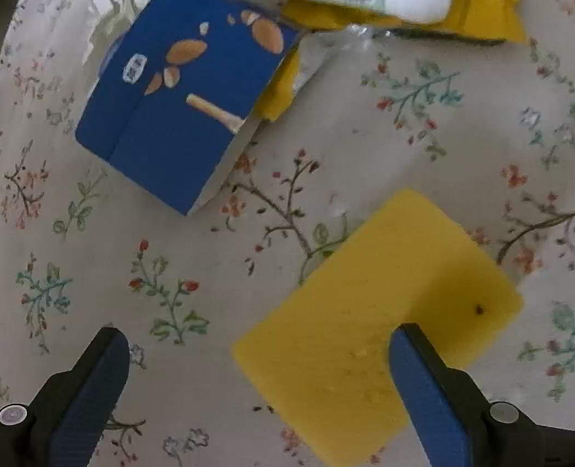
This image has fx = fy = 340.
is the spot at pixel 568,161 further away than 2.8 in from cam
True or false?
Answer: true
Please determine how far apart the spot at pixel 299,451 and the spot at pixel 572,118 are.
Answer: about 7 in
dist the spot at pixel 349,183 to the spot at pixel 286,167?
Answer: about 1 in
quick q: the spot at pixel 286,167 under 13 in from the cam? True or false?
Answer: true
